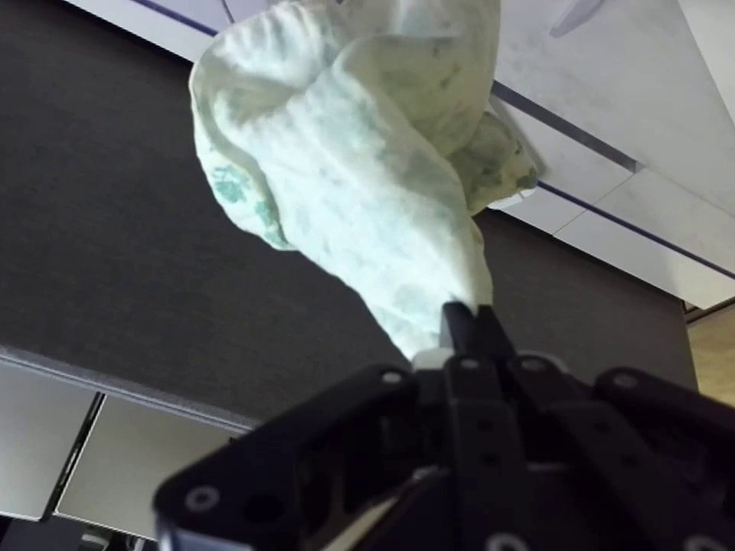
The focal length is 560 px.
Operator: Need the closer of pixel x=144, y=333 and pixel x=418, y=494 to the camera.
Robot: Pixel x=418, y=494
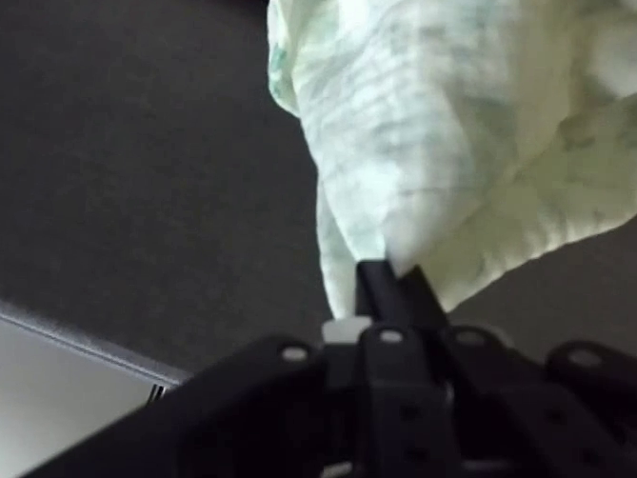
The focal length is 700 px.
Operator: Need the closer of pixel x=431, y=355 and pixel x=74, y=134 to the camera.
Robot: Pixel x=431, y=355
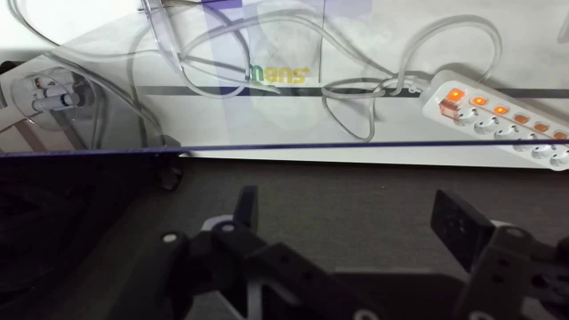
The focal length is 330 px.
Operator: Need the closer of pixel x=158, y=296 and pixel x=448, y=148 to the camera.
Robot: Pixel x=158, y=296
